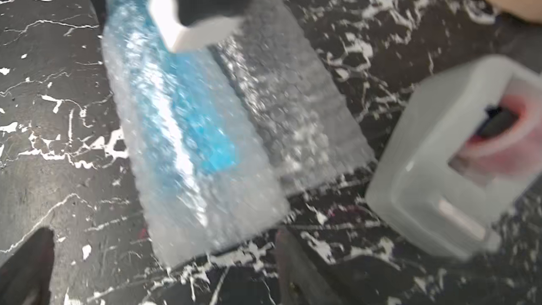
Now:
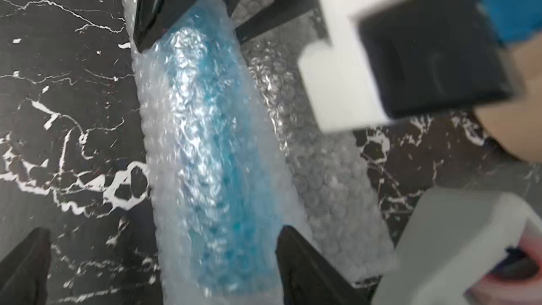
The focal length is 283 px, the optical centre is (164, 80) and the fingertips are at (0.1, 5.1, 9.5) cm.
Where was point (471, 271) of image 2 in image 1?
[451, 140]
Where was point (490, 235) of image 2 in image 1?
[467, 102]
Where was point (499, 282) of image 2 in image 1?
[482, 142]
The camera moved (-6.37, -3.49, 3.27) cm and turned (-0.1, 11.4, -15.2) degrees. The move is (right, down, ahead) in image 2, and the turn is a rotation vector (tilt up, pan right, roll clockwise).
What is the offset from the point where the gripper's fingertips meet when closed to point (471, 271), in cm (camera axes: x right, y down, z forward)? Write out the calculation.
In image 1: (451, 140)
Lens distortion: small
Corrected for the turn = (451, 140) rotated by (0.1, -11.4, 15.2) degrees = (335, 186)
Parallax in x = 335 - 471 = -136 px
Pixels from centre = 335 - 164 = 171 px
Depth = (focal length * move right - pixels from centre * move ahead) / parallax = (283 * (-6.37) - 171 * 3.27) / (-136) = (-1802.71 - 559.17) / (-136) = -2361.88 / (-136) = 17.4 cm
Right of the camera: about 19.0 cm
Down from the camera: about 10.9 cm
Offset = (right, down, depth) - fingertips = (19.0, 10.9, 17.4) - (0.1, 5.1, 9.5) = (18.9, 5.8, 7.9) cm
If I closed now, would that point be between the fingertips? no
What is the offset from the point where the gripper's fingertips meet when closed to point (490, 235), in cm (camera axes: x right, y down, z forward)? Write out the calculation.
In image 1: (467, 102)
Lens distortion: small
Corrected for the turn = (467, 102) rotated by (0.1, -11.4, 15.2) degrees = (354, 158)
Parallax in x = 354 - 490 = -136 px
Pixels from centre = 354 - 164 = 190 px
Depth = (focal length * move right - pixels from centre * move ahead) / parallax = (283 * (-6.37) - 190 * 3.27) / (-136) = (-1802.71 - 621.3) / (-136) = -2424.01 / (-136) = 17.8 cm
Right of the camera: about 20.6 cm
Down from the camera: about 9.1 cm
Offset = (right, down, depth) - fingertips = (20.6, 9.1, 17.8) - (0.1, 5.1, 9.5) = (20.5, 4.0, 8.3) cm
If I closed now, would that point be between the fingertips? no
